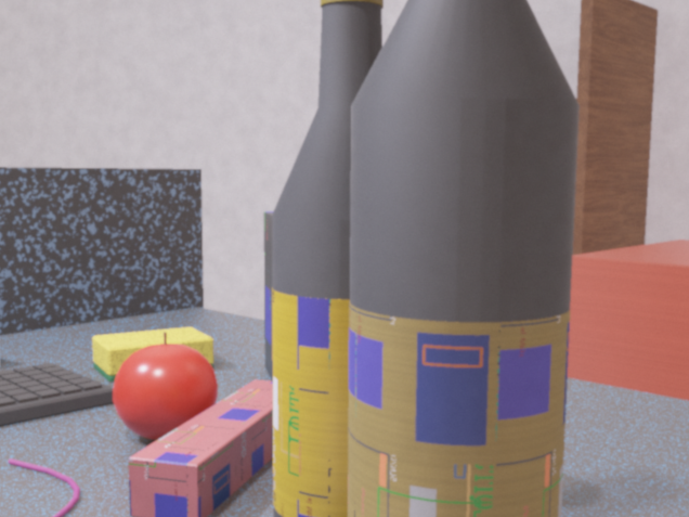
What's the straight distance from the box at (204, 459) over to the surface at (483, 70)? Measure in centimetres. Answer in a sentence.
The direct distance between the box at (204, 459) and the surface at (483, 70) works out to 30.3 cm.
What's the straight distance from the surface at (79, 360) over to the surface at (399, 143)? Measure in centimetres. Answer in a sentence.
The direct distance between the surface at (79, 360) and the surface at (399, 143) works out to 69.5 cm.
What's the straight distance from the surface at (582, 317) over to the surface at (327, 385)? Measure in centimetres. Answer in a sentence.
The direct distance between the surface at (582, 317) and the surface at (327, 385) works out to 143.5 cm.
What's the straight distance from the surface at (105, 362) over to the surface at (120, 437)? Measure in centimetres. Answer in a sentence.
The direct distance between the surface at (105, 362) and the surface at (120, 437) works out to 18.5 cm.
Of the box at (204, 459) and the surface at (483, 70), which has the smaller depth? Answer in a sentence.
In the depth comparison of the box at (204, 459) and the surface at (483, 70), the closer one is the surface at (483, 70).
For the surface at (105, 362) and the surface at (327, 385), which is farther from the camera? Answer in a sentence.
Checking the surface at (105, 362) against the surface at (327, 385), the farther from the camera turns out to be the surface at (105, 362).
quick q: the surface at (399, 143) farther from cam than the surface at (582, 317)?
No
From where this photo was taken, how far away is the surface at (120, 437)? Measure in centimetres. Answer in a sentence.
From the viewpoint of this photo, the surface at (120, 437) is 63.8 cm away.
